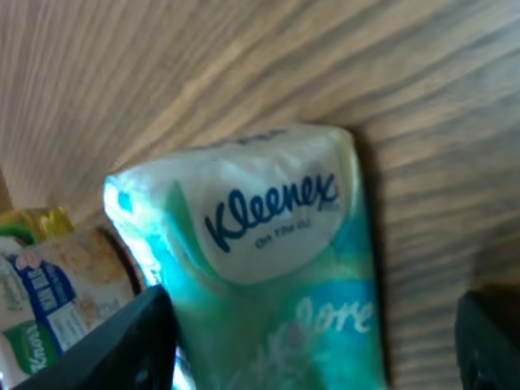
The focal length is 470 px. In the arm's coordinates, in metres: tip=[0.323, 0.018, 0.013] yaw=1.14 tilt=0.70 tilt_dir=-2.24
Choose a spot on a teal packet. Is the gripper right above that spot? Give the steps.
Teal packet: pixel (239, 213)
Going straight down, the gripper lands at: (369, 281)
Error right in the image ≈ -0.014 m
Error up in the image ≈ 0.021 m
Image right, in the arm's axes = (cos(yaw), sin(yaw)) = (cos(1.14), sin(1.14)) = (0.418, 0.909)
Image up, in the arm's axes = (-sin(yaw), cos(yaw)) = (-0.909, 0.418)
Move = error right × image right + error up × image up = -0.014 × (0.418, 0.909) + 0.021 × (-0.909, 0.418) = (-0.025, -0.004) m
New position = tip + move = (0.323, 0.018) + (-0.025, -0.004) = (0.298, 0.014) m
Distance to move = √((-0.025)² + (-0.004)²) = 0.025 m
Lined up (within 0.02 m)? 0.025 ≥ 0.02, so no
